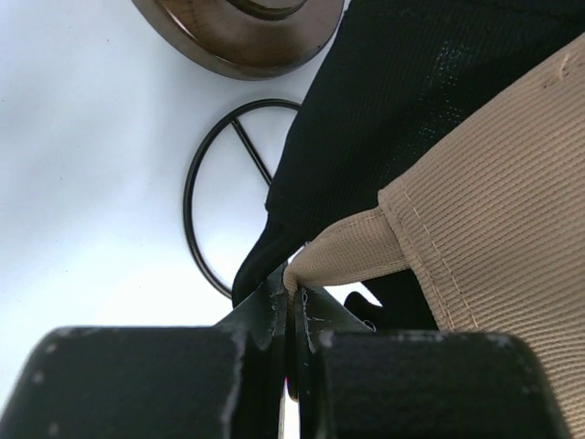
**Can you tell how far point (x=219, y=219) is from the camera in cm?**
22.2 centimeters.

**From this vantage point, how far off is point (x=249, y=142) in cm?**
22.7 centimeters.

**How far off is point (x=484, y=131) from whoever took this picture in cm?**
8.2 centimeters.

